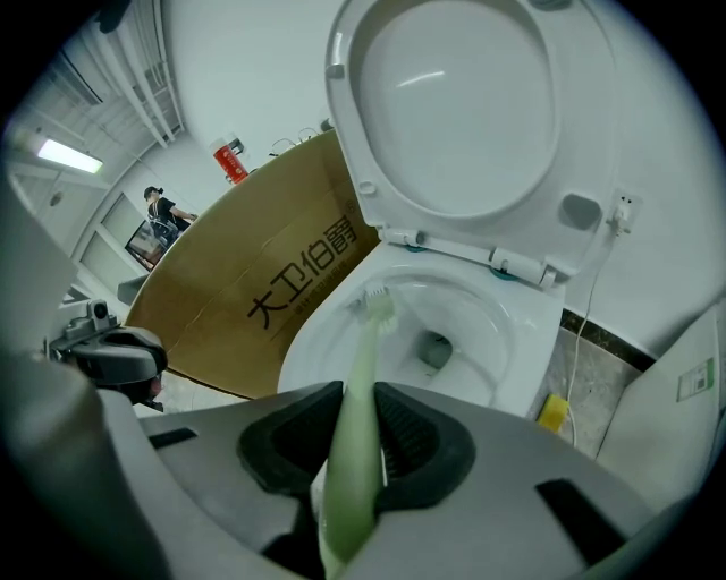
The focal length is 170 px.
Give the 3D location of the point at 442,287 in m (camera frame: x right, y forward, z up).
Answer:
(0.155, 0.309, 0.019)

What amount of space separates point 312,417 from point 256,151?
1.540m

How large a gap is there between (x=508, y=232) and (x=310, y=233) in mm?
373

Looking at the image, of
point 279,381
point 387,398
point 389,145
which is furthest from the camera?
point 279,381

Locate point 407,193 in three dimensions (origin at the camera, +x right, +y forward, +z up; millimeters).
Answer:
(71, 237, 161)

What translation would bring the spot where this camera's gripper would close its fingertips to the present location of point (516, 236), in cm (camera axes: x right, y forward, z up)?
(19.4, 5.2, 12.7)

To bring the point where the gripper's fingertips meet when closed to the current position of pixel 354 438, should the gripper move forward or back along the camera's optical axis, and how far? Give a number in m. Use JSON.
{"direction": "back", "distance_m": 0.027}

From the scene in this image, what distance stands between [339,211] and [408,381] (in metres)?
0.443

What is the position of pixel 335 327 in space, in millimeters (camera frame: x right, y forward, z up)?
(-54, 341, -63)

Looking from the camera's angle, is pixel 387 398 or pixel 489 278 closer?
pixel 387 398

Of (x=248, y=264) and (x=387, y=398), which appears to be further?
(x=248, y=264)

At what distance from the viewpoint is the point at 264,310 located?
0.368 m

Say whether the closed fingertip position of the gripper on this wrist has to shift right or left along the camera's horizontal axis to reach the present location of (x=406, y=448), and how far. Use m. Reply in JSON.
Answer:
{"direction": "right", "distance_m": 0.029}

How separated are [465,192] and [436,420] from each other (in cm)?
24.2

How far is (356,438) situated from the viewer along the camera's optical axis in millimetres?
80

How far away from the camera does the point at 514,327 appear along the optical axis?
0.173m

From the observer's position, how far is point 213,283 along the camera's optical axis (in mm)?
274

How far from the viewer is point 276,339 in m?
0.411

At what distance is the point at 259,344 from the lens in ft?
1.262

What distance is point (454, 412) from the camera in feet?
0.194

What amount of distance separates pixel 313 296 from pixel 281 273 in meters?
0.106

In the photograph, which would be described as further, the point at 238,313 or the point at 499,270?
the point at 238,313

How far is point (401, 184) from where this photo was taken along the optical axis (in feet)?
0.767

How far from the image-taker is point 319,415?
0.251 ft

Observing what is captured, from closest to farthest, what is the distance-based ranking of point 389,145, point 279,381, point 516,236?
point 516,236
point 389,145
point 279,381

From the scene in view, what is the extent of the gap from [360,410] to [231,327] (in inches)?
14.61

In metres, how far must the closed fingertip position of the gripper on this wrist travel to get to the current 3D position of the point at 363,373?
0.011
